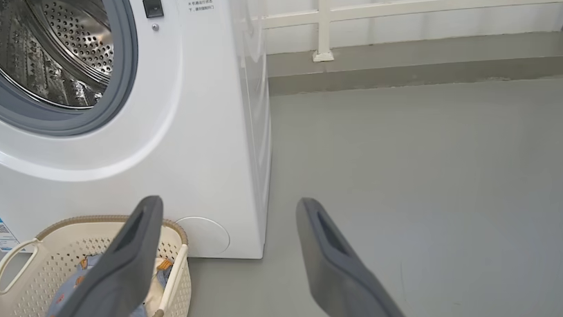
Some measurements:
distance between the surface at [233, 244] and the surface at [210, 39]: 35.0 cm
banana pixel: not in frame
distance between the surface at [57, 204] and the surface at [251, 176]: 35.6 cm
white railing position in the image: [440, 3]
